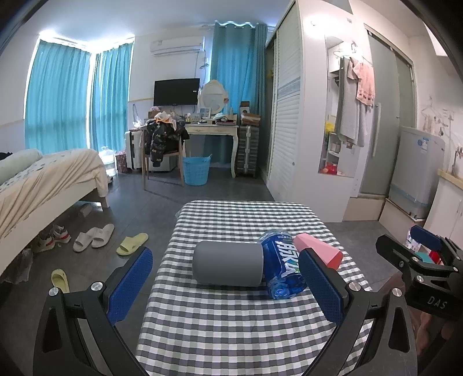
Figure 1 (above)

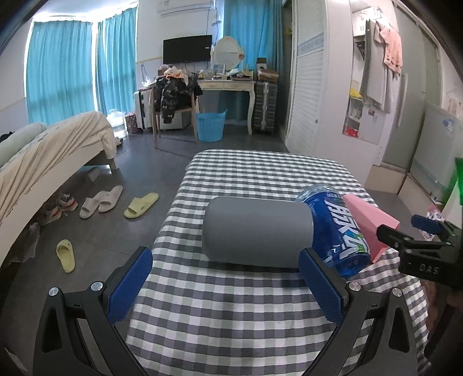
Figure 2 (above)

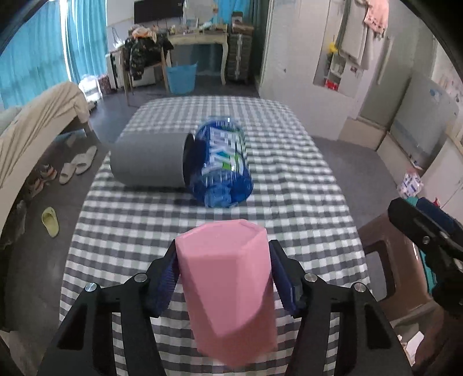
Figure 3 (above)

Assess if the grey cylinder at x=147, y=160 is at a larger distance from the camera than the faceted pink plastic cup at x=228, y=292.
Yes.
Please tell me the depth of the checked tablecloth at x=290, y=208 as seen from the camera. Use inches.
8.6 inches.
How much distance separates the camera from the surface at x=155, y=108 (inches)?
14.9 inches.
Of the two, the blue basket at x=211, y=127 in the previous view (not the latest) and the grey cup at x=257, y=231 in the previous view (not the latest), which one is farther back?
The blue basket.
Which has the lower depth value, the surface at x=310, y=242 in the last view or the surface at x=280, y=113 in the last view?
The surface at x=310, y=242 in the last view.
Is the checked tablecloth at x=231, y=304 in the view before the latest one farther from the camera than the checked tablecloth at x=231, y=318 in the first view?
No.
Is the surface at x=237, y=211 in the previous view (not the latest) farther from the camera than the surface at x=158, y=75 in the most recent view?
No.
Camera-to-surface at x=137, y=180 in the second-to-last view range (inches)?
50.7 inches.
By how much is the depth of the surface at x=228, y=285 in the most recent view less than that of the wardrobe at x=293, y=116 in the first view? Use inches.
47.4 inches.
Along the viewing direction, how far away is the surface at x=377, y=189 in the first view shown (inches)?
51.9 inches.
